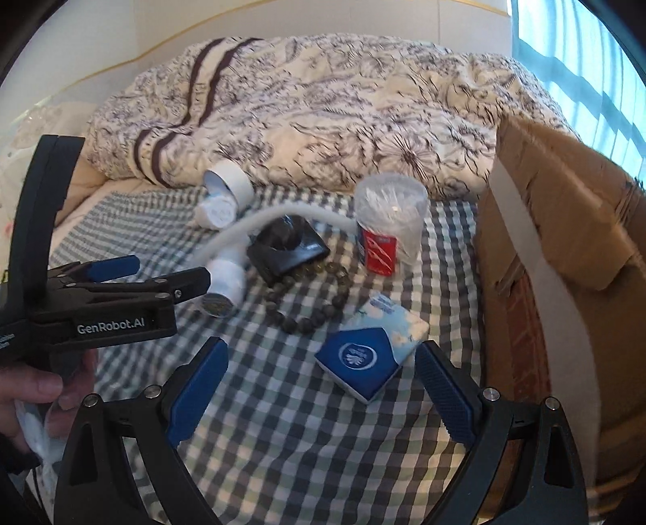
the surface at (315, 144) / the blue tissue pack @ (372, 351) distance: 282 mm
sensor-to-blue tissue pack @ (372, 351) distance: 159 mm
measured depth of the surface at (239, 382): 169 mm
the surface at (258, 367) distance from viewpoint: 178 mm
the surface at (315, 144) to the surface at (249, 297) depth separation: 88 mm
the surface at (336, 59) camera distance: 442 mm
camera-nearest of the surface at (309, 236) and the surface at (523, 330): the surface at (523, 330)
